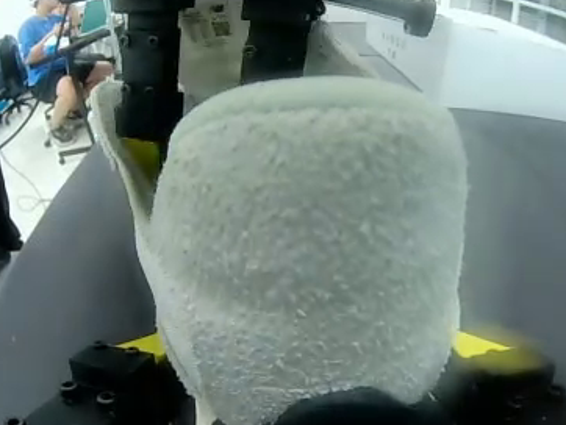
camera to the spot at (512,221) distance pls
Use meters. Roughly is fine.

The depth is 0.18 meters.

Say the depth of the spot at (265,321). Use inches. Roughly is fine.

About 2 inches from the camera.

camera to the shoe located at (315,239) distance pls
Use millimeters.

Roughly 54 millimeters from the viewpoint.

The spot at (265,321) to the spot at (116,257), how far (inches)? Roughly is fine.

Estimated: 6 inches.

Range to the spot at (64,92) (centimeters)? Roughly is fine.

175 centimeters.

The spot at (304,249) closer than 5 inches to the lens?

yes

